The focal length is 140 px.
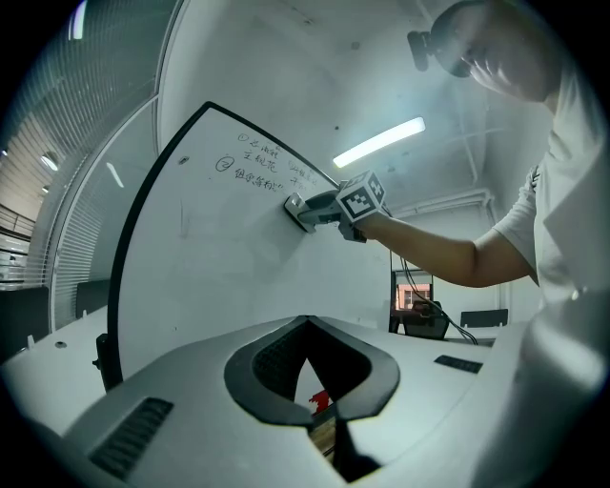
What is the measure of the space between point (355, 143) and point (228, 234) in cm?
282.5

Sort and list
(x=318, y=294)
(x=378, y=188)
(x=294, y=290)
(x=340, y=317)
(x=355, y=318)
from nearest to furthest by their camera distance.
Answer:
1. (x=378, y=188)
2. (x=294, y=290)
3. (x=318, y=294)
4. (x=340, y=317)
5. (x=355, y=318)

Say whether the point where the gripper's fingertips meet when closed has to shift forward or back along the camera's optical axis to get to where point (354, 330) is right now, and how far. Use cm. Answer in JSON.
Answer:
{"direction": "back", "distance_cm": 2.9}

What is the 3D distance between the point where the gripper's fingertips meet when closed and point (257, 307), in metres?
0.225

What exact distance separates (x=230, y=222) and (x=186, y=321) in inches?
8.16

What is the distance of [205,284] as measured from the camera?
0.228m

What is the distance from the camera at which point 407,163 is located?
1.606 meters

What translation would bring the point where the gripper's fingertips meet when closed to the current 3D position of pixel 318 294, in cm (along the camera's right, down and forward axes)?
(3.2, 9.8, 30.4)

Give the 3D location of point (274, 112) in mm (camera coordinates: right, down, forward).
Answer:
(-514, -2161, 1850)

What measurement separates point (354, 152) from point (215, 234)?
191.1cm

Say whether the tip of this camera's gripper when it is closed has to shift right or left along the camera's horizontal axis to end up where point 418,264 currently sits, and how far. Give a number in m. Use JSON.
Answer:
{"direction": "right", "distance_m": 0.236}

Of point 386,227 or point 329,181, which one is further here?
point 329,181

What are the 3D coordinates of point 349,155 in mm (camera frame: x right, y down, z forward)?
(563, -1134, 1632)

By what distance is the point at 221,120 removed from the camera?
10.89 inches

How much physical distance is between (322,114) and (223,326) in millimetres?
2759

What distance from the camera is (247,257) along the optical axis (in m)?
0.292

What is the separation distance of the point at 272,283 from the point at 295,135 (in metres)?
2.833

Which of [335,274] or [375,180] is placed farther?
[335,274]

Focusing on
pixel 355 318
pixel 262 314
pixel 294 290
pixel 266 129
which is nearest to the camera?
pixel 262 314

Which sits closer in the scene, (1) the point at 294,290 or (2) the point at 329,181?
(1) the point at 294,290

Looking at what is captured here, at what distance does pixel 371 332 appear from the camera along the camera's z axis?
7.3cm

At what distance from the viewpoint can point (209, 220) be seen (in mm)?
249

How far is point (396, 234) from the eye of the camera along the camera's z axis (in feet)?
0.908

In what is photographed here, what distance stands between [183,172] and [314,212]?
295 mm

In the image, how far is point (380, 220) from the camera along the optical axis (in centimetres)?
28.9

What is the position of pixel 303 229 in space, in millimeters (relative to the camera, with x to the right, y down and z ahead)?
(-5, -44, 413)

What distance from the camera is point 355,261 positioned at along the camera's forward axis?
1.913 feet
